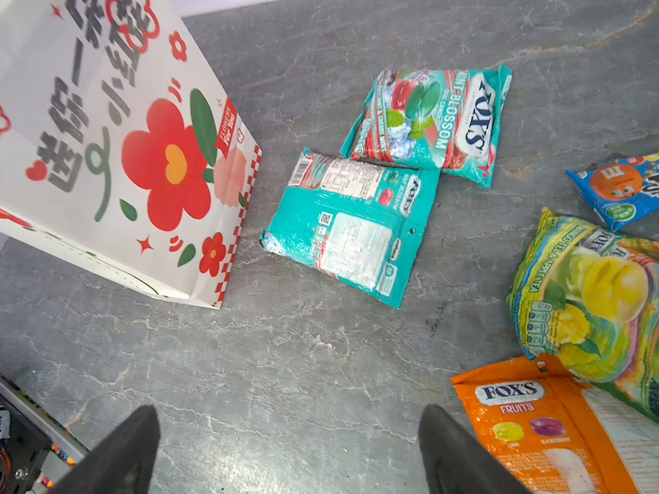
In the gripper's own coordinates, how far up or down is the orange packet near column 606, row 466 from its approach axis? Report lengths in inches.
Down by 4.2 in.
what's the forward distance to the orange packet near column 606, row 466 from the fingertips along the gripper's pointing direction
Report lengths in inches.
About 1.8 in.
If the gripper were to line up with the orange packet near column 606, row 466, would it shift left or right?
Right.
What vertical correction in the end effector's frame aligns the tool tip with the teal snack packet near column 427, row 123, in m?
Up by 0.054 m.
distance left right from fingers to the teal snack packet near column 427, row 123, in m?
Right by 0.145 m.
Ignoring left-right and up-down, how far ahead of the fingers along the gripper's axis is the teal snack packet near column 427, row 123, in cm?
About 26.7 cm.
